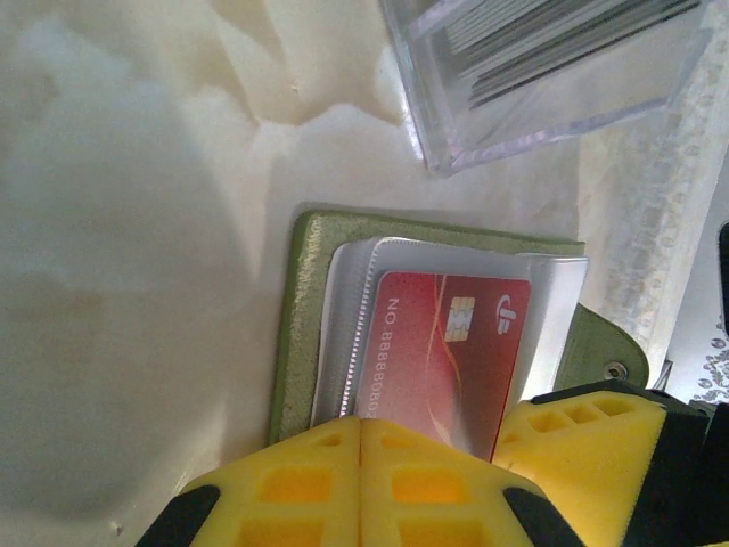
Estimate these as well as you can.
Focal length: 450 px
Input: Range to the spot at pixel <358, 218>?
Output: 3.4 in.
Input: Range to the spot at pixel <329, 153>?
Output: 3.2 in.
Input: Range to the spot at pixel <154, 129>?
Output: 2.3 in.
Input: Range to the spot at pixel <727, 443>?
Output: 5.3 in.
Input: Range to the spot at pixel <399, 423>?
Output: 4.0 in.
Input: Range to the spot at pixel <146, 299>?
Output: 2.5 in.
